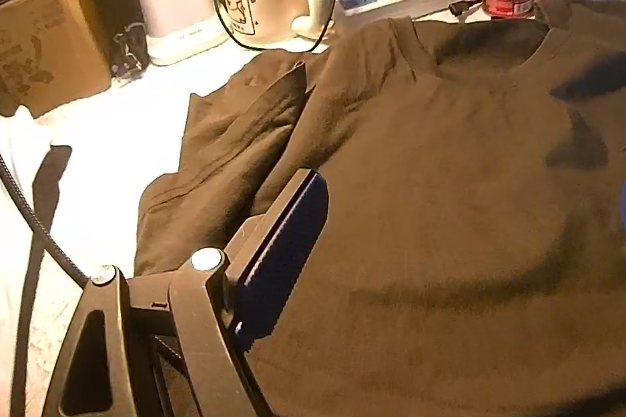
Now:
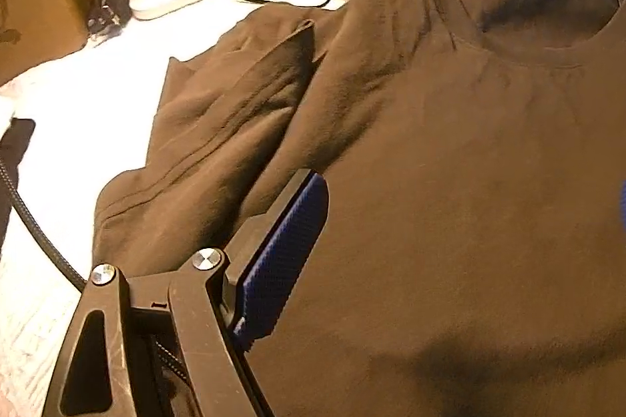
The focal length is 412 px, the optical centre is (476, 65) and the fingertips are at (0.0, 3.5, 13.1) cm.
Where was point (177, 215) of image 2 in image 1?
[208, 201]
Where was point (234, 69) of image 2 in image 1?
[245, 99]
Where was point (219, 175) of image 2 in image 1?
[239, 171]
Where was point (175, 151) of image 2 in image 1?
[203, 159]
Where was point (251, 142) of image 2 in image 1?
[263, 148]
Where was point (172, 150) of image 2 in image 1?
[201, 158]
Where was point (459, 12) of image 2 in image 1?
[417, 50]
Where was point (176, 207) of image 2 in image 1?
[207, 197]
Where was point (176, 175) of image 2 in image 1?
[205, 175]
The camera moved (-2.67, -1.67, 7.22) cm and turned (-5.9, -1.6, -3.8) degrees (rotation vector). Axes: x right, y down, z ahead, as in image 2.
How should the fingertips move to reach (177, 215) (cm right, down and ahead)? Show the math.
Same point in image 1: (208, 201)
Lens distortion: too large to triangulate
Estimated depth: about 13.6 cm
Right of the camera: about -13.0 cm
Down from the camera: about 6.5 cm
Offset = (right, down, depth) - fingertips = (-13.0, 6.5, 13.6) - (0.0, 3.5, 13.1) = (-13.0, 3.0, 0.5) cm
Between the fingers? no
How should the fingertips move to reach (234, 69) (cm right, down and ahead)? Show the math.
Same point in image 1: (245, 99)
Lens distortion: too large to triangulate
Estimated depth: about 20.6 cm
Right of the camera: about -13.8 cm
Down from the camera: about 0.2 cm
Offset = (right, down, depth) - fingertips = (-13.8, 0.2, 20.6) - (0.0, 3.5, 13.1) = (-13.8, -3.3, 7.5) cm
Between the fingers? no
